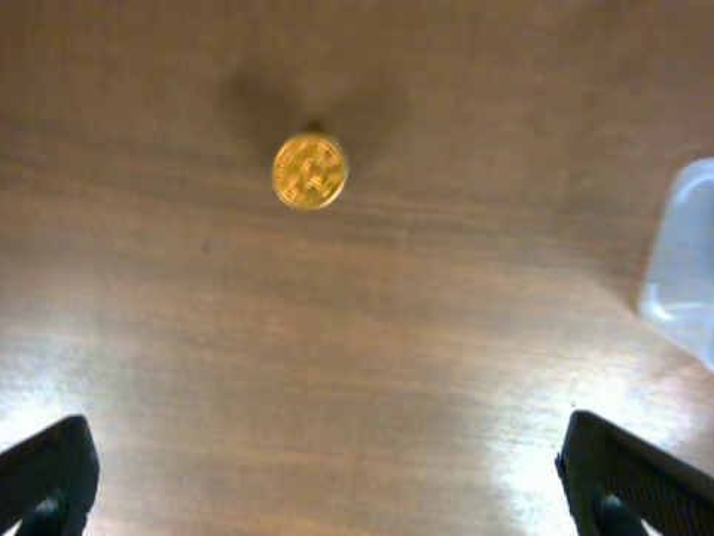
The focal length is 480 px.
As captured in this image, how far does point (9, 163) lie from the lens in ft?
0.974

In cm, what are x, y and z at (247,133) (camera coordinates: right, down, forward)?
(-6.8, -8.4, 29.8)

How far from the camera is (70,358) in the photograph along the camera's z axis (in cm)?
32.7

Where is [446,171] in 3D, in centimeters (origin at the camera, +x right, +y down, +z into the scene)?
(5.7, -6.1, 30.9)

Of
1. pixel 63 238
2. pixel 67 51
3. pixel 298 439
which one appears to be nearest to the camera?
pixel 67 51

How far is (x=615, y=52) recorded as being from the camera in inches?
11.74

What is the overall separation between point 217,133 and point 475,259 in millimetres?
184

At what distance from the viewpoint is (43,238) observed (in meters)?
0.308

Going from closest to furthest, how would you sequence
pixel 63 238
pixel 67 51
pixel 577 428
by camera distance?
pixel 577 428 → pixel 67 51 → pixel 63 238

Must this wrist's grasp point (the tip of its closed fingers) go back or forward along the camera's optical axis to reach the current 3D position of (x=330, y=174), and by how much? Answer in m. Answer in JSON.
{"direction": "forward", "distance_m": 0.164}

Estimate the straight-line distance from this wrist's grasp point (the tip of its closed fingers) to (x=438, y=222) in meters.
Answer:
0.237

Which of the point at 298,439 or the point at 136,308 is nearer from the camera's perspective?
the point at 136,308

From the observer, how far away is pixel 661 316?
0.338 meters

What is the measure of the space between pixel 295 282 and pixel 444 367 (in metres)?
0.119

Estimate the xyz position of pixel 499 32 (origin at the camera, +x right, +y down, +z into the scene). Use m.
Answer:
(0.085, -0.141, 0.292)

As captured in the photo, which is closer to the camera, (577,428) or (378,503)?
(577,428)

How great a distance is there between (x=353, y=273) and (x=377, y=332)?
0.148 ft

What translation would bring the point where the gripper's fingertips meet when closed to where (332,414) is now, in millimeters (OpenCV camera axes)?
(-12, 71, 250)

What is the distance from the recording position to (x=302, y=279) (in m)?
0.321

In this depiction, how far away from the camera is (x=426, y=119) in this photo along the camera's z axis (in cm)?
30.2

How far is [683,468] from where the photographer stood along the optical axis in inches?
2.85

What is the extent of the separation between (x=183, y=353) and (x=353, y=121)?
0.193 meters

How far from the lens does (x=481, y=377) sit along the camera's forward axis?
343 mm

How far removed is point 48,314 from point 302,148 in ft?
0.709

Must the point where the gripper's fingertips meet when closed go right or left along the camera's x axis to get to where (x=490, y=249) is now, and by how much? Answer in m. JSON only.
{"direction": "right", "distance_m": 0.093}

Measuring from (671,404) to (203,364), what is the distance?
33.5 centimetres
